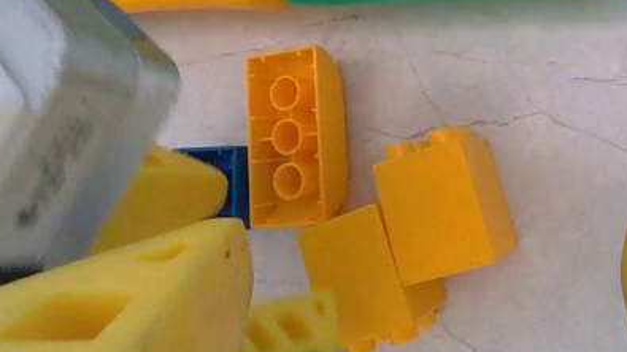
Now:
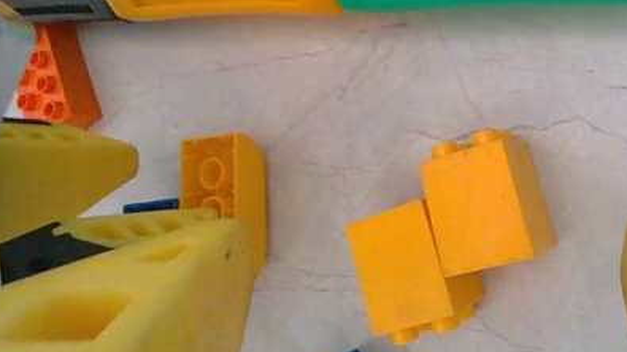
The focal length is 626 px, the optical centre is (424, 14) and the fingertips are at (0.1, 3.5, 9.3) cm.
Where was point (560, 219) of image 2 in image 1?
[522, 219]
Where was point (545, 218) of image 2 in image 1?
[507, 218]
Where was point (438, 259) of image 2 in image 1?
[396, 266]
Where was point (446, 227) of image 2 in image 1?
[403, 232]
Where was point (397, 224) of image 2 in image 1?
[351, 230]
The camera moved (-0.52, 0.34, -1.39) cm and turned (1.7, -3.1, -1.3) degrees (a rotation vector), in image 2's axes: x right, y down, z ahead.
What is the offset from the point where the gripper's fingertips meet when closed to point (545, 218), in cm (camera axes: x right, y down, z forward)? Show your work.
In image 1: (507, 218)
Lens distortion: small
Without the rotation = (507, 218) rotated by (-1.7, 3.1, 1.3) degrees = (538, 243)
Shift in y = 243 - 218 = 25 px
Pixels from centre = 243 - 14 = 229 px
Depth = (focal length * move down - pixels from centre * move ahead) / shift = (626 * 0.34 - 229 * (-1.39)) / 25 = (212.84 - (-318.31)) / 25 = 531.15 / 25 = 21.2 cm
Right of the camera = (x - centre x) * depth / focal length = (545 - 424) * 21.2 / 626 = 4.1 cm
Down from the camera = (y - centre y) * depth / focal length = (218 - 14) * 21.2 / 626 = 6.9 cm
From the fingertips = (right, down, depth) - fingertips = (4.1, 6.9, 21.2) - (0.1, 3.5, 9.3) = (4.0, 3.4, 11.9) cm
Between the fingers? no
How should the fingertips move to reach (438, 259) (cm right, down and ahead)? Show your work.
In image 1: (396, 266)
Lens distortion: small
Without the rotation = (396, 266) rotated by (-1.7, 3.1, 1.3) degrees = (424, 287)
Shift in y = 287 - 259 = 28 px
Pixels from centre = 287 - 14 = 273 px
Depth = (focal length * move down - pixels from centre * move ahead) / shift = (626 * 0.34 - 273 * (-1.39)) / 28 = (212.84 - (-379.47)) / 28 = 592.31 / 28 = 21.2 cm
Right of the camera = (x - centre x) * depth / focal length = (438 - 424) * 21.2 / 626 = 0.5 cm
Down from the camera = (y - centre y) * depth / focal length = (259 - 14) * 21.2 / 626 = 8.3 cm
From the fingertips = (right, down, depth) - fingertips = (0.5, 8.3, 21.2) - (0.1, 3.5, 9.3) = (0.4, 4.8, 11.9) cm
Between the fingers? no
